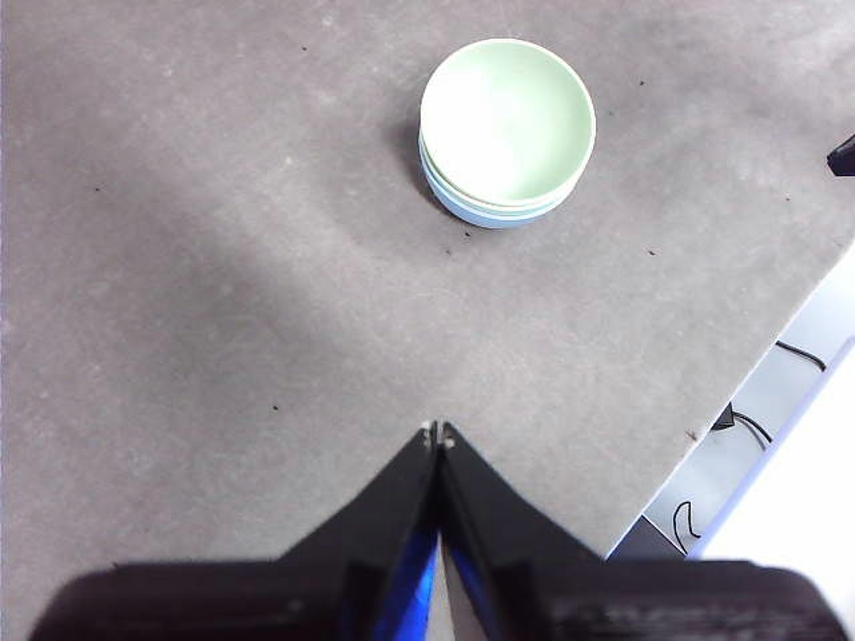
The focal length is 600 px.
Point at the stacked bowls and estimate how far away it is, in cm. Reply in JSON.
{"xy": [508, 131], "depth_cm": 53.4}
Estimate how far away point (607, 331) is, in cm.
51.2
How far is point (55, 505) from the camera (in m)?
0.428
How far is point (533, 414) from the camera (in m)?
0.482
